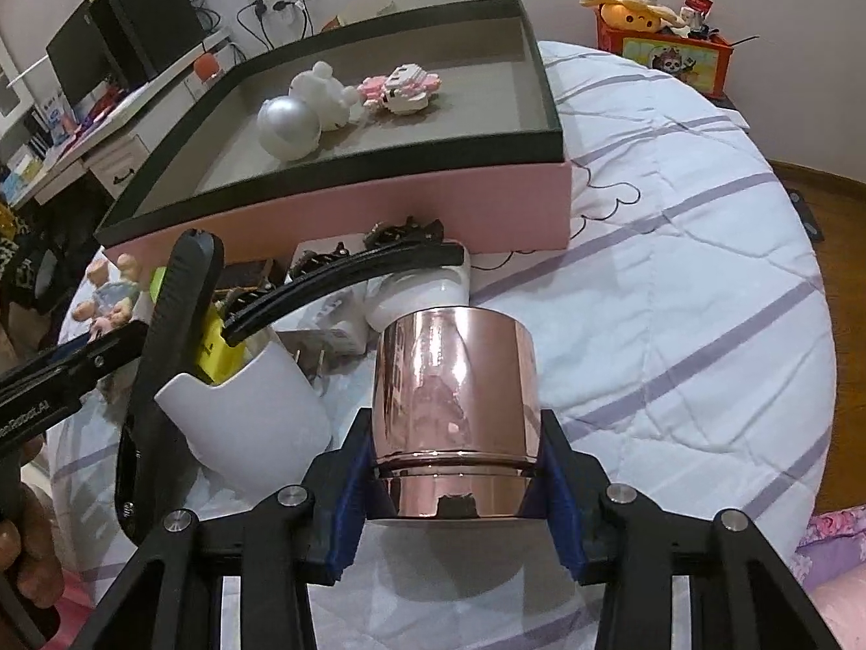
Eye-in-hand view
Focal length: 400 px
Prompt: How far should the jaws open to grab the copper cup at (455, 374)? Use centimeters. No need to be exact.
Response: 4cm

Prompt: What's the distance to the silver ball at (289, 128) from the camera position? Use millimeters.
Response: 220mm

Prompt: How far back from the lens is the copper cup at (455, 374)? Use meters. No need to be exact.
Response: 0.10m

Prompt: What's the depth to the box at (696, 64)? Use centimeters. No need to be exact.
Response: 69cm

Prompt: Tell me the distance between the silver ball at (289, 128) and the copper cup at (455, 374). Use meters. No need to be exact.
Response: 0.21m

